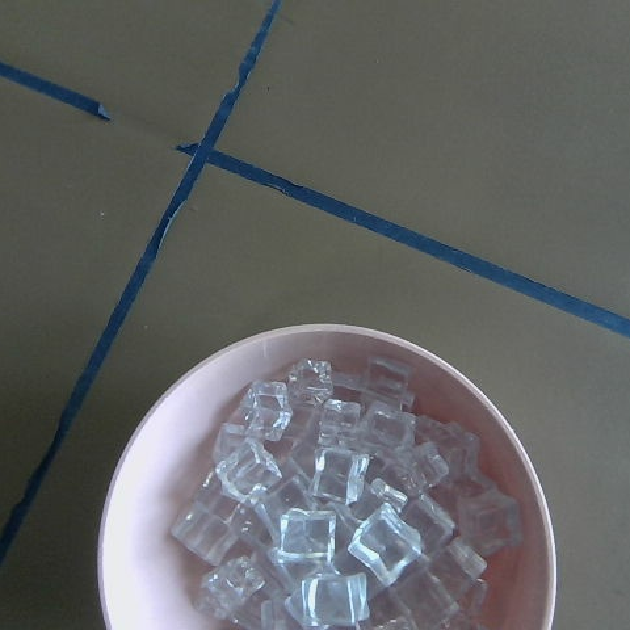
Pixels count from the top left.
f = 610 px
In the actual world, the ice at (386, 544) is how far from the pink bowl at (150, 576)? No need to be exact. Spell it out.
twelve centimetres
